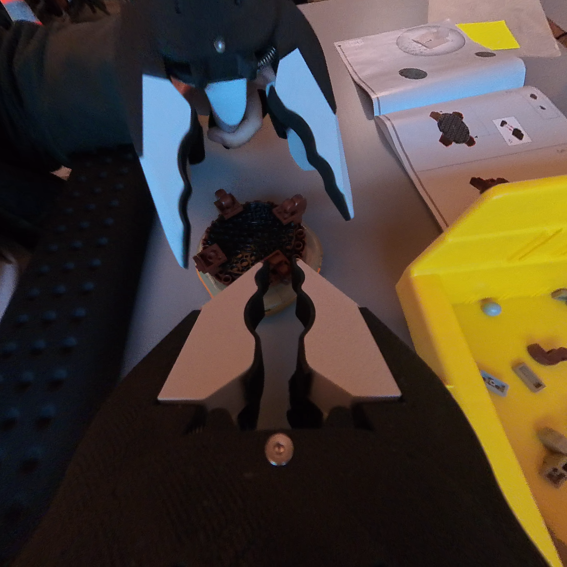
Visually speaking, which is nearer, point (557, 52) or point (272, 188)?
point (272, 188)

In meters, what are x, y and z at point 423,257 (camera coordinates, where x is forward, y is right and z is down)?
(0.126, 0.074, -0.014)

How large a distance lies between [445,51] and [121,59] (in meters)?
0.410

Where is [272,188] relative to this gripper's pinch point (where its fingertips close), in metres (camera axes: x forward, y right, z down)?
(0.089, -0.010, -0.084)

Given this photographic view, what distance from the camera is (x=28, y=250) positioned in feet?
0.952

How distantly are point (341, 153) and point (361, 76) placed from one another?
25.4 cm

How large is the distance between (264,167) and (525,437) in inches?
11.52

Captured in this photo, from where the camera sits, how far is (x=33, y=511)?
126 millimetres

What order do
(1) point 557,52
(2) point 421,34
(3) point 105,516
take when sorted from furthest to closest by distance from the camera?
1. (2) point 421,34
2. (1) point 557,52
3. (3) point 105,516

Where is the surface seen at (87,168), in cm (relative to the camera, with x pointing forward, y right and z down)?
(24.9, -20.5, -12.0)

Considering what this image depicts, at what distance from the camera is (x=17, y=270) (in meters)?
0.252

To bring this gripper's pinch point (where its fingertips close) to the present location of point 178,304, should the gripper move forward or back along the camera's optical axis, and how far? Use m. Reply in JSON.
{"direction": "forward", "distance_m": 0.042}

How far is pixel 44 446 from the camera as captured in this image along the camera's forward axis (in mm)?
140

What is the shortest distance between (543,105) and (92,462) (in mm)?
441

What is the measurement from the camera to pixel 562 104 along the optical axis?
0.844 ft

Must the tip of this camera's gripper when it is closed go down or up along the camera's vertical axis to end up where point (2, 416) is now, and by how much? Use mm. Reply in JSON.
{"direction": "down", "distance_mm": 96}

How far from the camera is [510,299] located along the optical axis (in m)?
0.171

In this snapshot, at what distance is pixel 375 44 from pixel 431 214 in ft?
1.041

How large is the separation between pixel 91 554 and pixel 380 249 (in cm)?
21.1

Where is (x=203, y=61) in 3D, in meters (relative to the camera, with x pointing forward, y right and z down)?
(0.130, -0.043, -0.121)

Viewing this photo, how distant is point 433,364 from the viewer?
12.3 centimetres

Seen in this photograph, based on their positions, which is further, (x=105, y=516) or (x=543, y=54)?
(x=543, y=54)

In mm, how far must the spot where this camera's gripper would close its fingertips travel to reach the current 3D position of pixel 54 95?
268

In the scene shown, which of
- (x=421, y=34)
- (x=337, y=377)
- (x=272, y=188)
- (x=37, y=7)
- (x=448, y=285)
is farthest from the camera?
(x=37, y=7)

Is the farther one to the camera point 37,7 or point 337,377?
point 37,7

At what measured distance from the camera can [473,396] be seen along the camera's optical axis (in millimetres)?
108

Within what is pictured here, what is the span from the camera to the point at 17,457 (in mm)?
138
